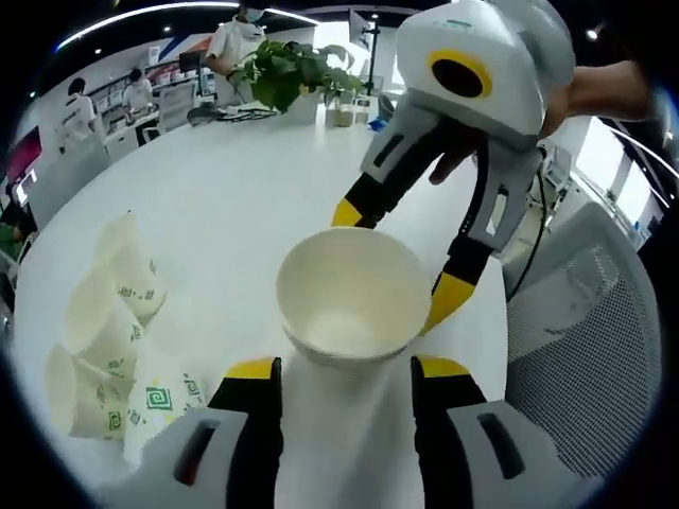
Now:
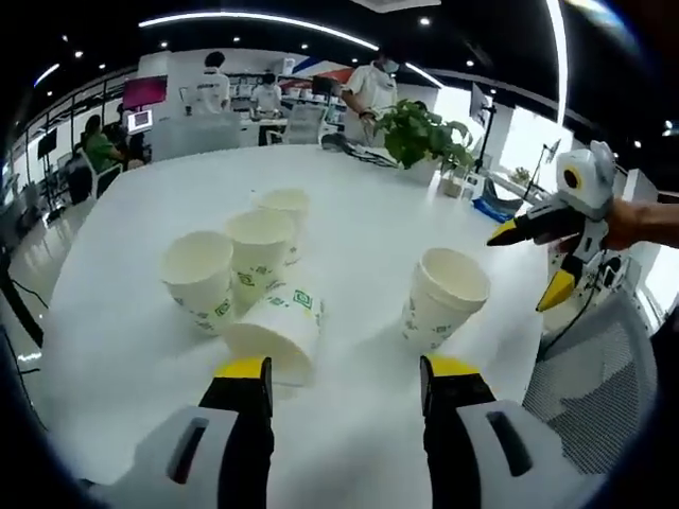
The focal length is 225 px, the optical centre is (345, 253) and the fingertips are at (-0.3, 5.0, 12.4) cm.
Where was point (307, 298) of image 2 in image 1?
[163, 395]
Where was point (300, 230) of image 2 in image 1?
[140, 271]
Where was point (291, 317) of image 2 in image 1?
[151, 436]
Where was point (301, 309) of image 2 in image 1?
[161, 415]
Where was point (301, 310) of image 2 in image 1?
[161, 417]
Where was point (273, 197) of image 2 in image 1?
[104, 243]
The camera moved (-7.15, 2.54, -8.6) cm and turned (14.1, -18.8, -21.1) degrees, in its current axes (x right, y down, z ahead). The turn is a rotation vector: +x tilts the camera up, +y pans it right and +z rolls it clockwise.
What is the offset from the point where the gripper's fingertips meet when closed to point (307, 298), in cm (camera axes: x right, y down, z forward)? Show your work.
Same point in image 1: (163, 395)
Lens distortion: too large to triangulate
Depth by eye ≈ 17.6 cm
Right of the camera ≈ -3.0 cm
Down from the camera ≈ 3.7 cm
From the fingertips = (right, down, depth) - fingertips = (-3.0, 3.7, 17.6) - (-0.3, 5.0, 12.4) = (-2.7, -1.3, 5.2) cm
Would the fingertips close on that exact spot? no
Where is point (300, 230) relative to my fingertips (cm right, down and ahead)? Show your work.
Same point in image 1: (140, 271)
Lens distortion: too large to triangulate
Depth by eye ≈ 27.5 cm
Right of the camera = (x - centre x) × depth / focal length = (300 - 345) × 27.5 / 225 = -5.5 cm
Down from the camera = (y - centre y) × depth / focal length = (230 - 253) × 27.5 / 225 = -2.8 cm
From the fingertips = (right, down, depth) - fingertips = (-5.5, -2.8, 27.5) - (-0.3, 5.0, 12.4) = (-5.2, -7.8, 15.1) cm
Would the fingertips close on that exact spot? no
